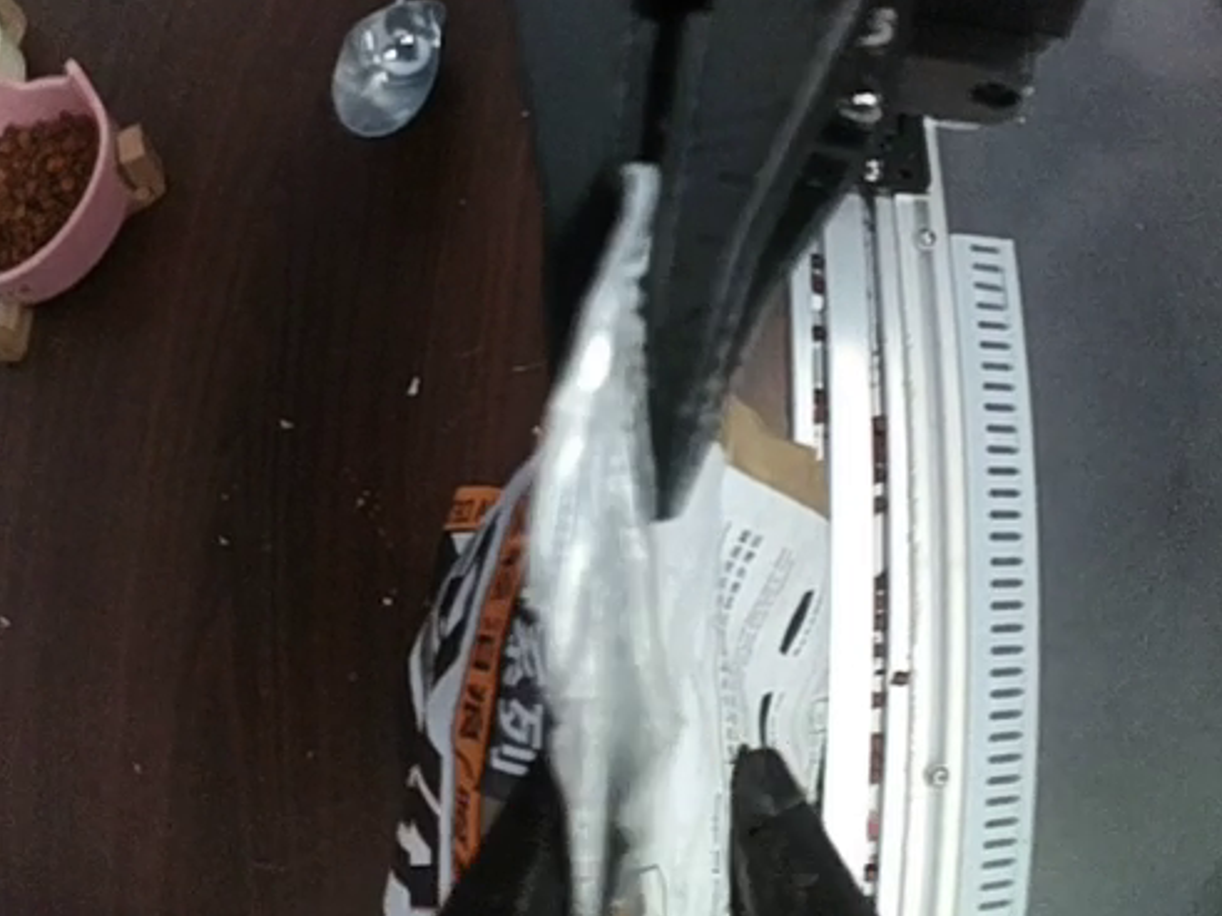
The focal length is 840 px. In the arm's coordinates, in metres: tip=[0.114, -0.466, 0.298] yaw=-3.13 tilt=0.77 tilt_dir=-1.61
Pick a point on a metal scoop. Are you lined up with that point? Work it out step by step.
Metal scoop: pixel (389, 63)
Spot straight below the gripper: (631, 680)
Offset right in the picture ~ -0.135 m
Offset up in the picture ~ 0.305 m
Picture right, in the arm's axes = (cos(yaw), sin(yaw)) = (cos(-3.13), sin(-3.13)) = (-1.000, -0.012)
Picture up, in the arm's axes = (-sin(yaw), cos(yaw)) = (0.012, -1.000)
Move = offset right * picture right + offset up * picture up = -0.135 * (-1.000, -0.012) + 0.305 * (0.012, -1.000) = (0.139, -0.303) m
New position = tip + move = (0.114, -0.466) + (0.139, -0.303) = (0.253, -0.769) m
Distance to move = sqrt(0.139**2 + (-0.303)**2) = 0.333 m
Lined up (within 0.02 m)? 0.333 >= 0.02, so no
